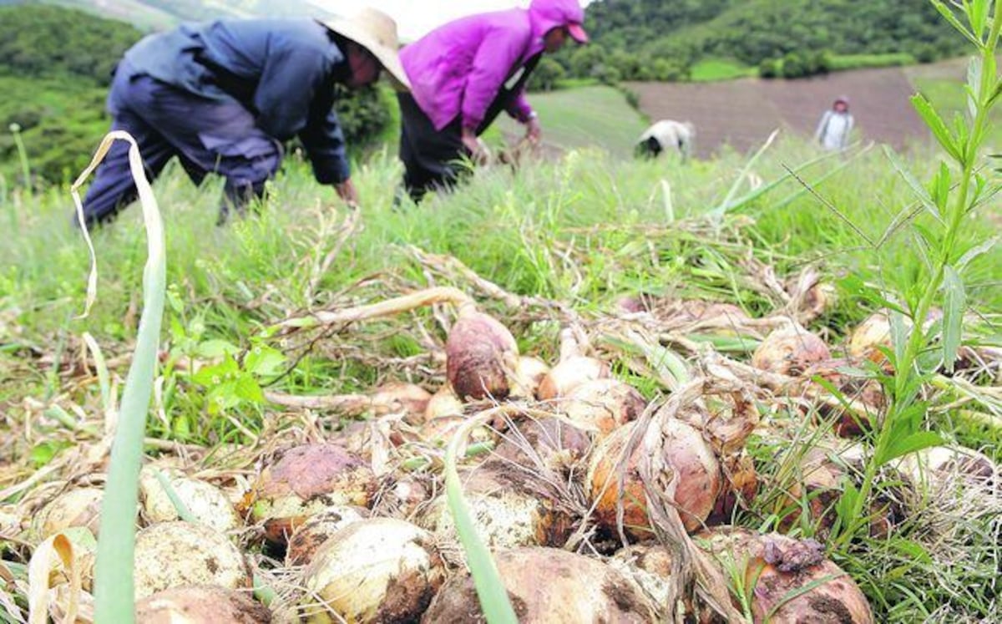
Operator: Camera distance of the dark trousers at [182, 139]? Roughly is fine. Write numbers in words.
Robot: four hundred five centimetres
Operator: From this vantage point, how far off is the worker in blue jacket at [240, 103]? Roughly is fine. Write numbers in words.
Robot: four hundred six centimetres
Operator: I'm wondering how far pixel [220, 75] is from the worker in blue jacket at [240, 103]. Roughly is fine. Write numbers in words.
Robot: twelve centimetres
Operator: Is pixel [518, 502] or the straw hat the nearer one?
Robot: pixel [518, 502]
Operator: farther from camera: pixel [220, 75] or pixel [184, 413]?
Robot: pixel [220, 75]
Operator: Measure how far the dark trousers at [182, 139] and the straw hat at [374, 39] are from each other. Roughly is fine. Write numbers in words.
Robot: seventy-eight centimetres
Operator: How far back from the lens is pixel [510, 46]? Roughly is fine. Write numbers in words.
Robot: four hundred forty-eight centimetres
